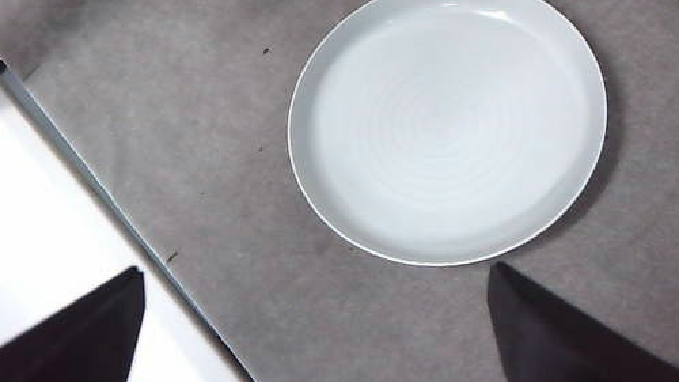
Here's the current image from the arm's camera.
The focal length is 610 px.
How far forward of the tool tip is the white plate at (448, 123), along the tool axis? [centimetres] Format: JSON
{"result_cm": 24.6}
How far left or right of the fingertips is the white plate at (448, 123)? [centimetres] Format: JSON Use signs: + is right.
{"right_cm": 8.0}
